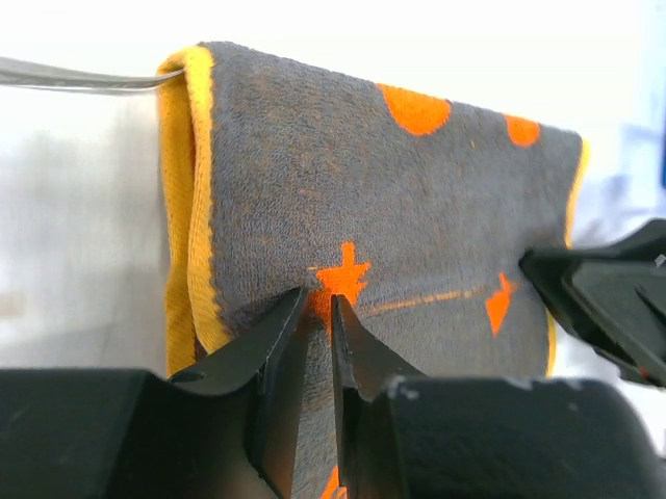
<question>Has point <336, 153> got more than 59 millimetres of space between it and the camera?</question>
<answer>Yes</answer>
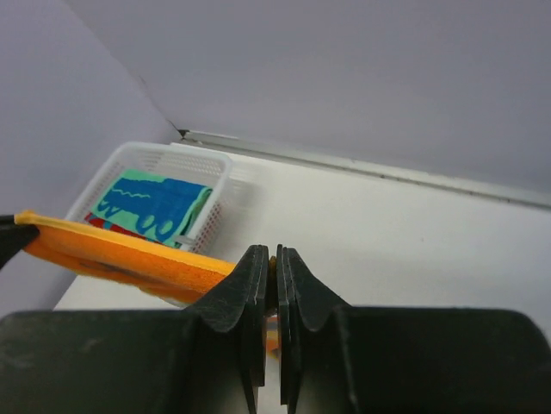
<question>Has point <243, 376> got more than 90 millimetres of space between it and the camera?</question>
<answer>No</answer>
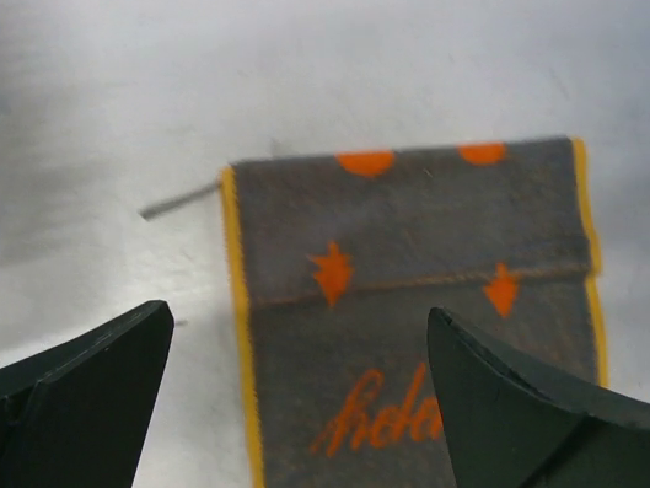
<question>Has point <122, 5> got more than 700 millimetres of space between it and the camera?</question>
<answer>No</answer>
